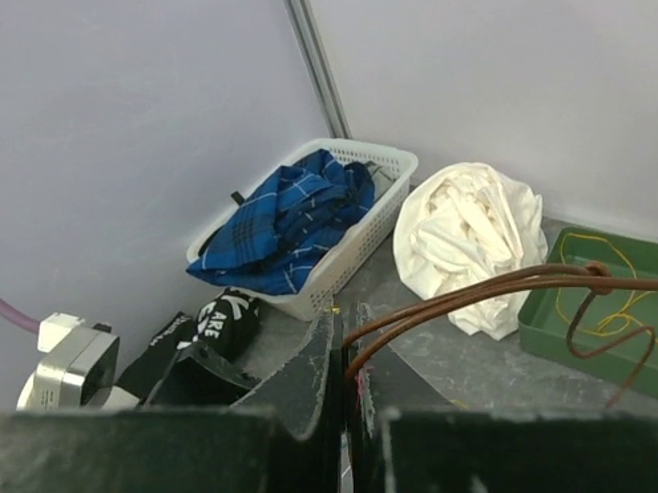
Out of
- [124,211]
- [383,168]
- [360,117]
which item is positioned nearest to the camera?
[124,211]

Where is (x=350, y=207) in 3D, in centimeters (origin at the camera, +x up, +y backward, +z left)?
(5.7, -76.4, -3.2)

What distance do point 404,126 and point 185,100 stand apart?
0.375 m

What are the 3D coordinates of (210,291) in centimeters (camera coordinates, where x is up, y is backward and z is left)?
(-8.0, -93.1, 20.9)

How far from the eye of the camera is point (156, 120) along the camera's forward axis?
765 mm

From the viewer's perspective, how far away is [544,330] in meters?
0.603

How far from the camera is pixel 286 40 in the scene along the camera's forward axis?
895mm

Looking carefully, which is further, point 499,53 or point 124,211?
point 124,211

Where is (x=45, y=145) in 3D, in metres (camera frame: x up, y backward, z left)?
(0.128, -0.668, 0.358)

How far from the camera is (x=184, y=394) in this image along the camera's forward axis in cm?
31.9

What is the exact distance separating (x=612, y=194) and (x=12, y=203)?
810 millimetres

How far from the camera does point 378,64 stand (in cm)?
85.9

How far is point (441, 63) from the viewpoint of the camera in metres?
0.772

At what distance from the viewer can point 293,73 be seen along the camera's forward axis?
3.037 ft

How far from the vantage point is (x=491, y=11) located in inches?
26.18

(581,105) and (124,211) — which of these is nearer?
(581,105)

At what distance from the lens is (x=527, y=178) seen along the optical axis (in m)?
0.820

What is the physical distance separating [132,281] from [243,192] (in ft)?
0.788

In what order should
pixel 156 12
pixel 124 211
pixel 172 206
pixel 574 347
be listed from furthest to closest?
pixel 172 206
pixel 124 211
pixel 156 12
pixel 574 347

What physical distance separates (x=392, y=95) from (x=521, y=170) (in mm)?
252

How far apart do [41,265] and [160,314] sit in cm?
21.0

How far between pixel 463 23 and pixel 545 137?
203 mm

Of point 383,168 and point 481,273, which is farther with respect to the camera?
point 383,168
